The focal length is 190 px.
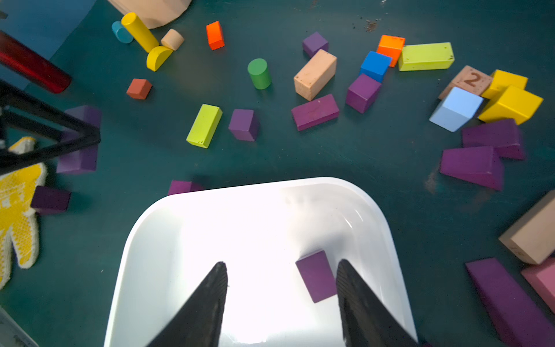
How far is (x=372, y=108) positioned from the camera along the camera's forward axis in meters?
0.268

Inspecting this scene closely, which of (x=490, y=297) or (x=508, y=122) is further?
(x=508, y=122)

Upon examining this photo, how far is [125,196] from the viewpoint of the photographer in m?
0.287

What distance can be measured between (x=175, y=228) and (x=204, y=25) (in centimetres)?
36.9

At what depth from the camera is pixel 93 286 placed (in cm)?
25.0

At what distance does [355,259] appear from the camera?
0.210m

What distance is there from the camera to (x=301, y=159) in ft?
0.853

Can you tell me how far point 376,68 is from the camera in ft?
0.826

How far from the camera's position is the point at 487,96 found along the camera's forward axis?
239mm

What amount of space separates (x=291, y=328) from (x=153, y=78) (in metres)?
0.429

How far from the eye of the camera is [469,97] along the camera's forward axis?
0.708ft

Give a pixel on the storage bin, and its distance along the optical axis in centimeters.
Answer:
(210,216), 24.8 centimeters

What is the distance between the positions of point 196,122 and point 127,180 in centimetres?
13.5

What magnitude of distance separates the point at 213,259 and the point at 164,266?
58 mm

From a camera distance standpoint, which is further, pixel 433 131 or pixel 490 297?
pixel 433 131

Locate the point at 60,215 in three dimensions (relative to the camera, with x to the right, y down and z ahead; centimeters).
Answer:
(-33.0, 7.2, 29.6)

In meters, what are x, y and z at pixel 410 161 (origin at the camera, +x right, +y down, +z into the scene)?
(0.161, -0.004, 0.235)

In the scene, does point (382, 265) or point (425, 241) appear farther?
point (425, 241)
